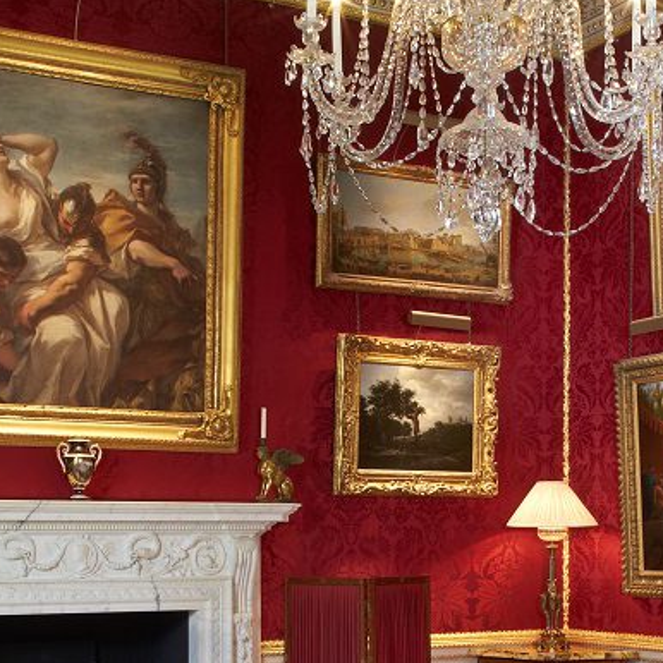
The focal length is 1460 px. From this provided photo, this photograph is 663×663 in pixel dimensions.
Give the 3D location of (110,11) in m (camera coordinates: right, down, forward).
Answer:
(-1.28, -1.87, 8.54)

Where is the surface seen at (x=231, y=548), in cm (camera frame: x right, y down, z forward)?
(-57, 124, 833)

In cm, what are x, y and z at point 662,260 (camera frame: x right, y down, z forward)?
(204, -44, 894)

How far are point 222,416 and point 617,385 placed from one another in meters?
2.59

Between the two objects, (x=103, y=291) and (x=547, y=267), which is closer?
(x=103, y=291)

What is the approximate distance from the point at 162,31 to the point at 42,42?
795 mm

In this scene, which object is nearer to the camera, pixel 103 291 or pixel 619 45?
pixel 103 291

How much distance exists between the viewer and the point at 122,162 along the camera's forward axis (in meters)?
8.44

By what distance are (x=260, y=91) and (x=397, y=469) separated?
8.16ft

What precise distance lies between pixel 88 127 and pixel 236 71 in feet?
3.22

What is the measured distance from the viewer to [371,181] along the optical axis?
9222mm

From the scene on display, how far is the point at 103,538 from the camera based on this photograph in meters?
8.03

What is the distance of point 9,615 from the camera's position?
7984mm

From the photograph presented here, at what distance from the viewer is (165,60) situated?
8534mm

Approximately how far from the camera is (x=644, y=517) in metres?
8.96

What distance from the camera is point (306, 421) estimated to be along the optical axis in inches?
351

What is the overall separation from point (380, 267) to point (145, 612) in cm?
257

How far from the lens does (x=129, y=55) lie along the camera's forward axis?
8.44 meters

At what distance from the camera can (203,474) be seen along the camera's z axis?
335 inches

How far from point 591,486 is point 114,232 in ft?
11.7
